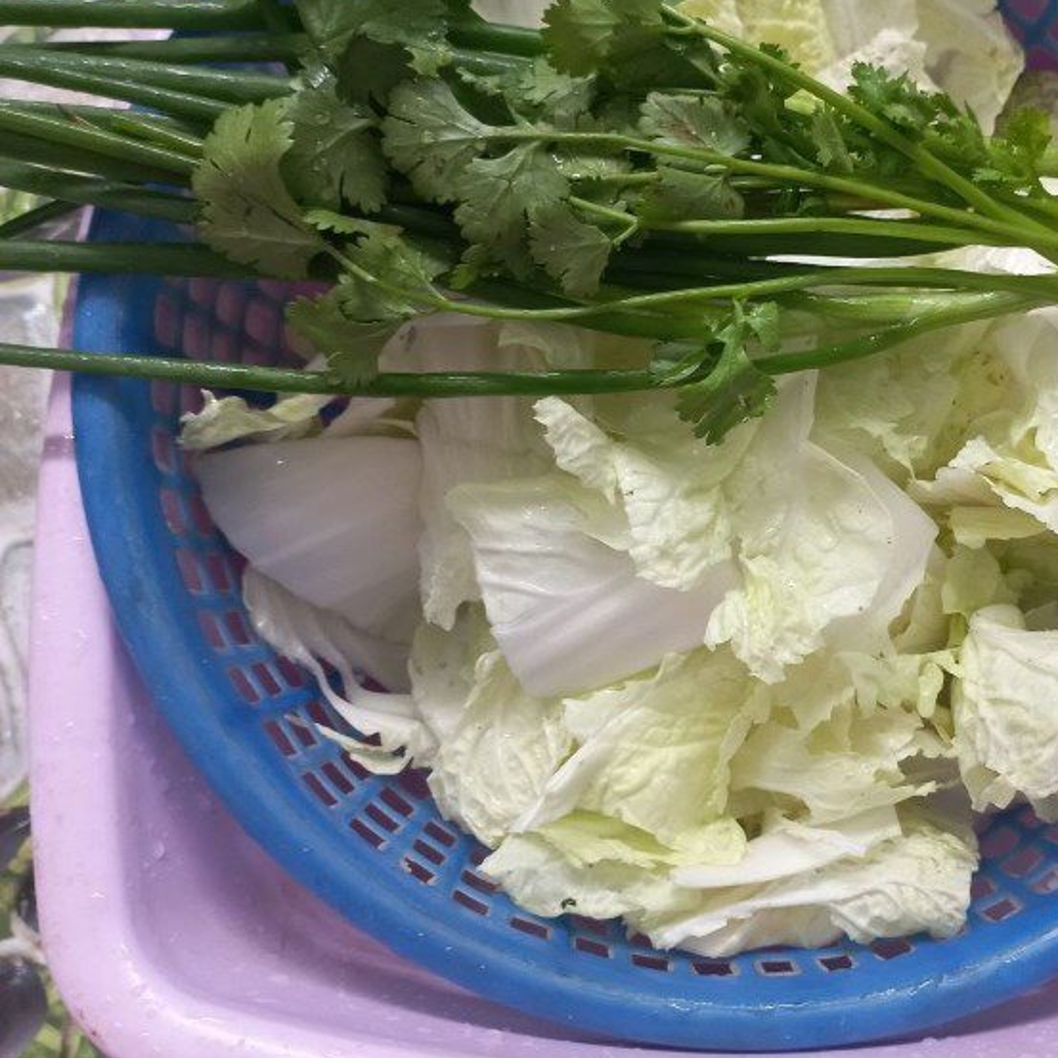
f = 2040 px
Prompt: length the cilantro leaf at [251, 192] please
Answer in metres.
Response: 0.034 metres

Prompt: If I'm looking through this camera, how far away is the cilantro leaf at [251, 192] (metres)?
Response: 0.410 metres

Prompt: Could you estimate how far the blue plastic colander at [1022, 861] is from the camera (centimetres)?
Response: 48.7 centimetres

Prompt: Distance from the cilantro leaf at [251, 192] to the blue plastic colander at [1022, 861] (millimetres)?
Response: 236 millimetres

